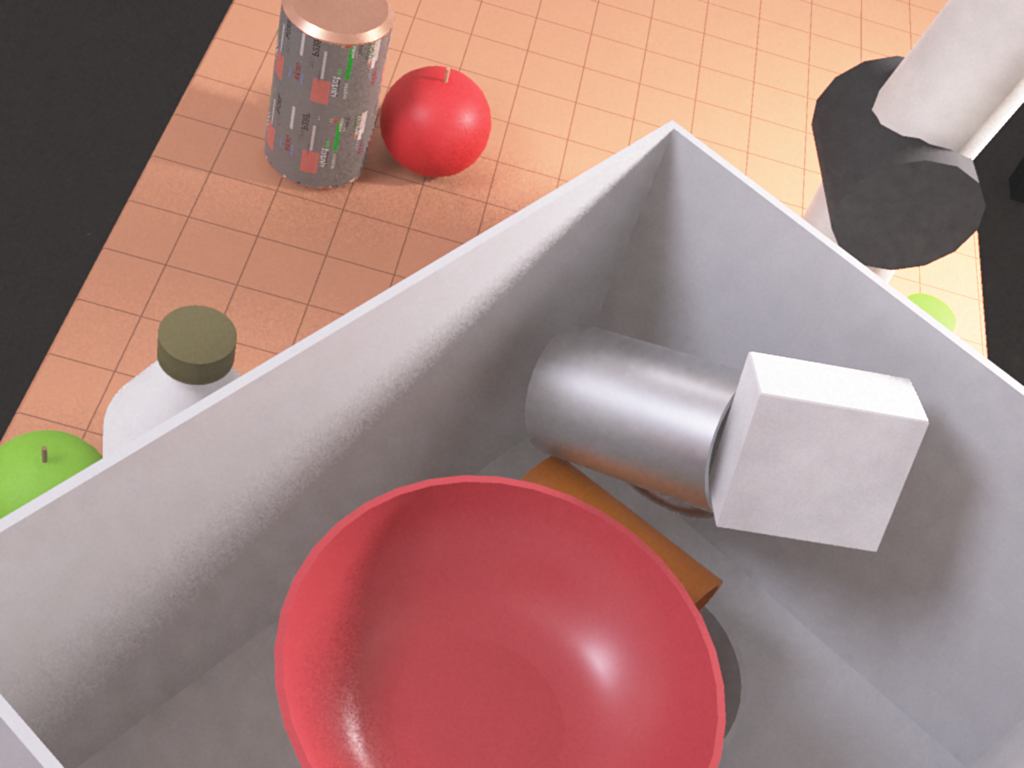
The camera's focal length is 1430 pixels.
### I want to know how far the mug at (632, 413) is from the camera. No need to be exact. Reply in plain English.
Somewhere near 635 mm.

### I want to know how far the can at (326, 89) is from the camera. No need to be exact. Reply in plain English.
Somewhere near 838 mm.

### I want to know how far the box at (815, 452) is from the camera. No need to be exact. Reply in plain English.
Somewhere near 593 mm.

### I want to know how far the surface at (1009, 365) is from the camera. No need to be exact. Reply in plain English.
Somewhere near 2264 mm.

